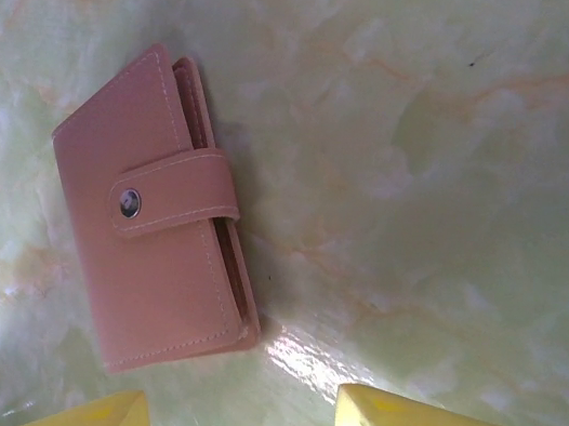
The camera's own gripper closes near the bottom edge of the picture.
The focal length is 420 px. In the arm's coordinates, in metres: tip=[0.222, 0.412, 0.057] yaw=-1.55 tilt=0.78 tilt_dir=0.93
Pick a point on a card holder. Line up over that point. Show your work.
Card holder: pixel (160, 209)
Going straight down, the gripper lands at: (327, 362)
Gap right in the image ≈ -0.045 m
Gap up in the image ≈ 0.048 m
Image right, in the arm's axes = (cos(yaw), sin(yaw)) = (cos(-1.55), sin(-1.55)) = (0.021, -1.000)
Image up, in the arm's axes = (-sin(yaw), cos(yaw)) = (1.000, 0.021)
Move = gap right · image right + gap up · image up = -0.045 · (0.021, -1.000) + 0.048 · (1.000, 0.021) = (0.047, 0.046) m
Target = tip + move = (0.222, 0.412) + (0.047, 0.046) = (0.269, 0.458) m
Distance to move = √(0.047² + 0.046²) = 0.066 m
Lined up already (within 0.02 m)? 0.066 ≥ 0.02, so no
